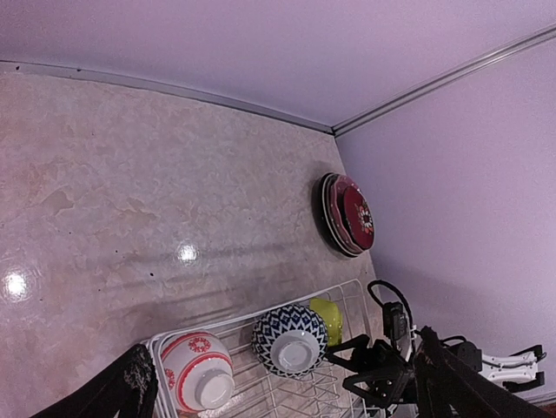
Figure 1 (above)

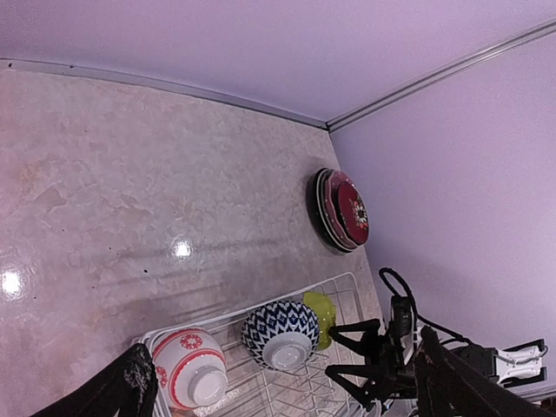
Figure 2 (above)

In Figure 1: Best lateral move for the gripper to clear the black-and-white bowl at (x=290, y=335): left.
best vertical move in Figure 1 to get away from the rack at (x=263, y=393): up
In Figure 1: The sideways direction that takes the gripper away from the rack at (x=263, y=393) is right.
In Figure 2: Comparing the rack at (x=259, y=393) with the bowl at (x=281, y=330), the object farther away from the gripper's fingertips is the rack.
